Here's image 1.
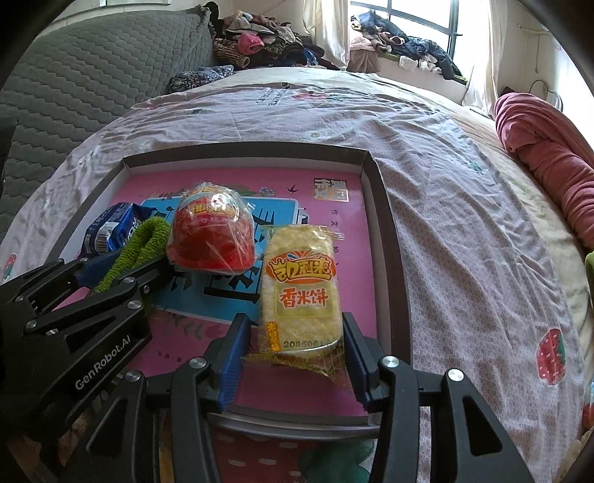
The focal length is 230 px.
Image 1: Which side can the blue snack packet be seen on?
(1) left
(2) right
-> (1) left
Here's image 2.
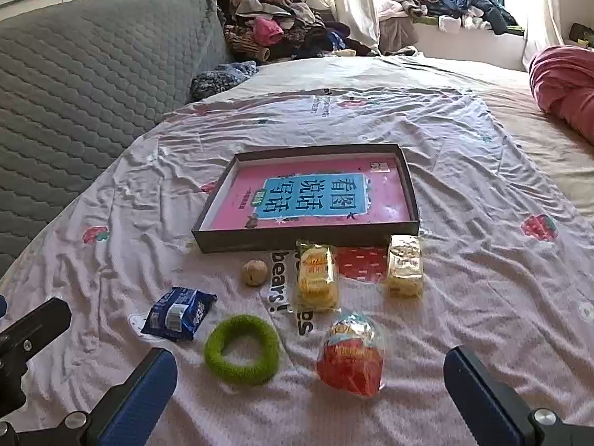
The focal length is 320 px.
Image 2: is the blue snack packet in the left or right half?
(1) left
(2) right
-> (1) left
